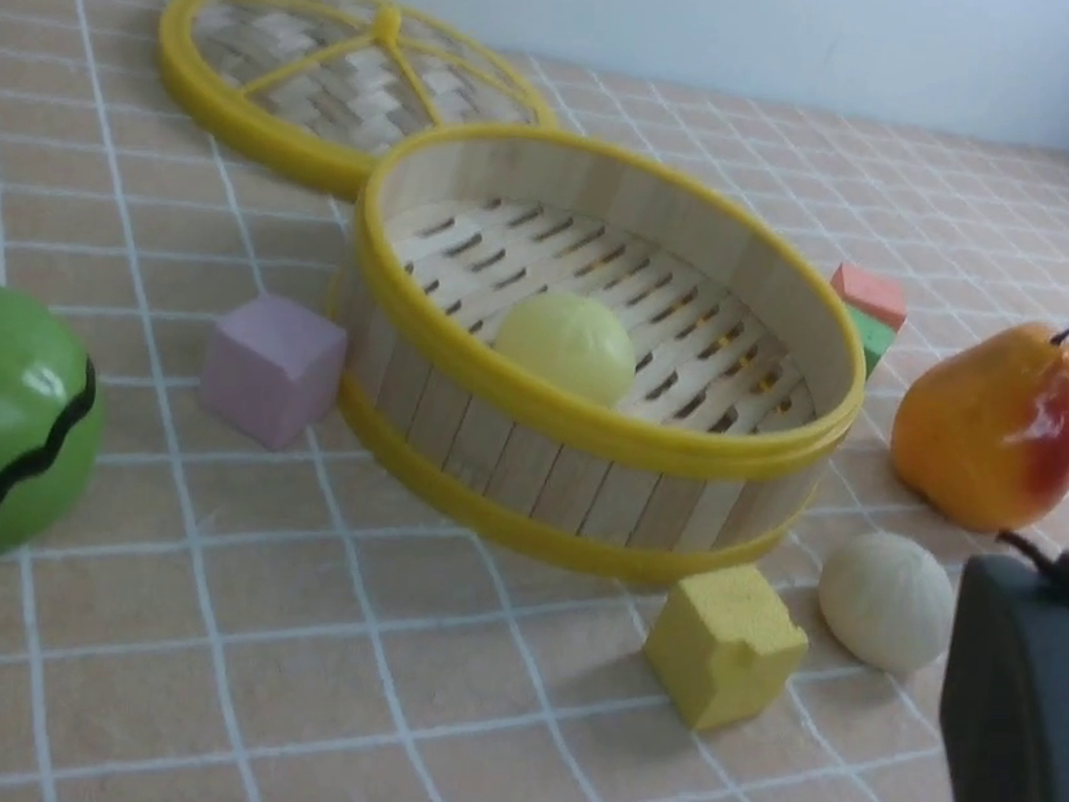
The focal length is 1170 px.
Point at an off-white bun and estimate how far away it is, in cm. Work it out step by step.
Position in the image: (888, 592)
Opposite edges: (844, 645), (933, 556)
Size in the image = sqrt((933 - 844)^2 + (645 - 556)^2) = 126 px
Real size: about 4.6 cm
Distance = focal length * real size / size in the image = 1170 * 4.6 / 126 = 42.7 cm
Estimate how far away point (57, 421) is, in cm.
30.9
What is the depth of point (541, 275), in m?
0.522
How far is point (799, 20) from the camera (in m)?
0.900
